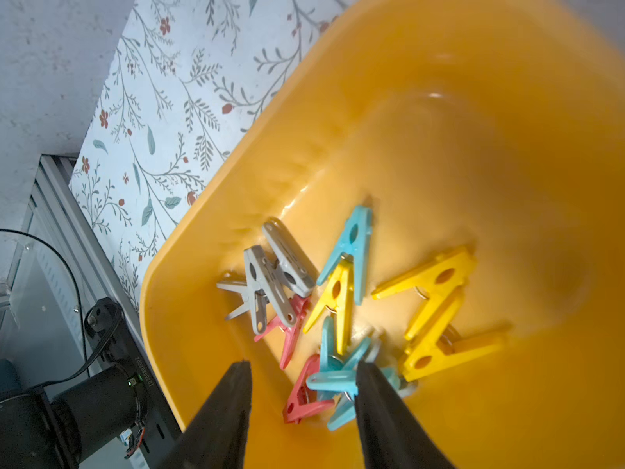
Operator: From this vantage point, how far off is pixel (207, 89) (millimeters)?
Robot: 213 mm
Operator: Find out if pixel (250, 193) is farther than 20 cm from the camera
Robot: No
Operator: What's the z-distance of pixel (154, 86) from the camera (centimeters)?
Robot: 24.0 cm
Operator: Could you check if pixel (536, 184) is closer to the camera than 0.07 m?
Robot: No
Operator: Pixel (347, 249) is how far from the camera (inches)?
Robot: 6.3 in
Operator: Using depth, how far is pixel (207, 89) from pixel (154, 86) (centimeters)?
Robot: 7.0 cm
